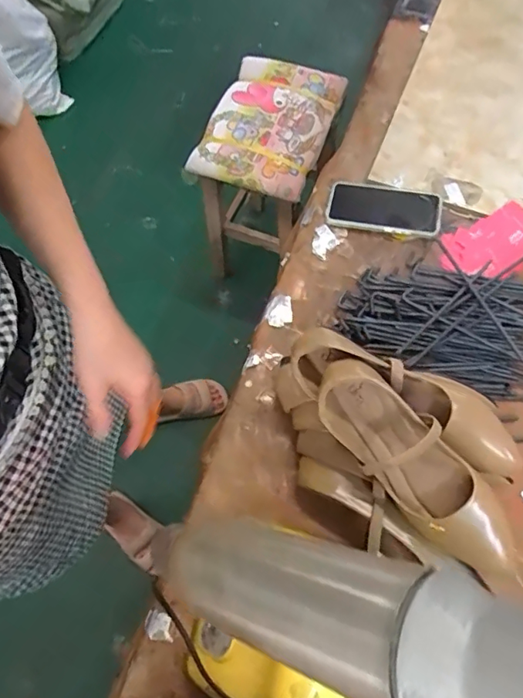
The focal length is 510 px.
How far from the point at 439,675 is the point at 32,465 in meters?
0.45

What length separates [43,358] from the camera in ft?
1.57

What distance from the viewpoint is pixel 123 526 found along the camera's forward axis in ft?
3.96

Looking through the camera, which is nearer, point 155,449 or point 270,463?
point 270,463

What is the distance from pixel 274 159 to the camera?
104.3cm

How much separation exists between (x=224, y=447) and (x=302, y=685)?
0.998 ft

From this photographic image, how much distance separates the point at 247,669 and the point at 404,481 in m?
0.24

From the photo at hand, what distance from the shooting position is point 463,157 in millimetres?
799

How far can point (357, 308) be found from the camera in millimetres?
691

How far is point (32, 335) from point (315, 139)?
79.3cm

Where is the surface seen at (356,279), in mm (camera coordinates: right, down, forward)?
(137, -100, 728)

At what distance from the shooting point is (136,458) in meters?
1.22

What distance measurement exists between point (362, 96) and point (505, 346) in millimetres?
484

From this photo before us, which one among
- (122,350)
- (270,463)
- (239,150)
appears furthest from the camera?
(239,150)

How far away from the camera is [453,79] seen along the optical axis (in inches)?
33.86

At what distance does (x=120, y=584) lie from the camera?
1123 mm

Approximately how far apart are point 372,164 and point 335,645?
2.425 ft

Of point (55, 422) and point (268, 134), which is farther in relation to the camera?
point (268, 134)

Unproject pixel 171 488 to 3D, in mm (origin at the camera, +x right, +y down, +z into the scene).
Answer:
(-214, 331, 1205)

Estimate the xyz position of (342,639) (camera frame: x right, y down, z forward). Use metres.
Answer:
(0.033, 0.118, 0.205)

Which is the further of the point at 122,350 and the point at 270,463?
the point at 270,463

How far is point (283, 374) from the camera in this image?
2.187 feet

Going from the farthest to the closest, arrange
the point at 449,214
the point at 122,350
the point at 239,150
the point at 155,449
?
the point at 155,449
the point at 239,150
the point at 449,214
the point at 122,350
